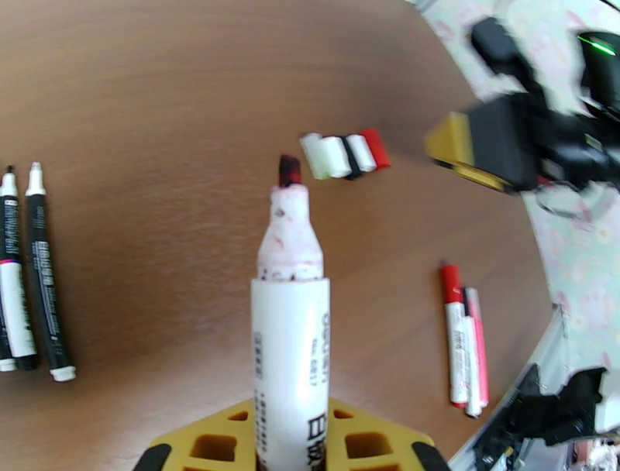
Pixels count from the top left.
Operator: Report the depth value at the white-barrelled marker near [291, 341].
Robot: Its depth is about 2.2 in.
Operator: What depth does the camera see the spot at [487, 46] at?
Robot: 6.8 in, roughly.
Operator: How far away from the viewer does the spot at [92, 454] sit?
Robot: About 5.3 in from the camera.
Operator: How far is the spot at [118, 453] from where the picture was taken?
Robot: Close to 5.6 in.
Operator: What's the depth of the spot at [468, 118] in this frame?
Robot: The camera is 7.0 in from the spot at [468, 118].
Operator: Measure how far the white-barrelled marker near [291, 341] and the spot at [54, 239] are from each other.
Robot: It comes to 7.2 in.
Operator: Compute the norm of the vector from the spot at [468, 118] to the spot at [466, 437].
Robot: It comes to 12.4 in.
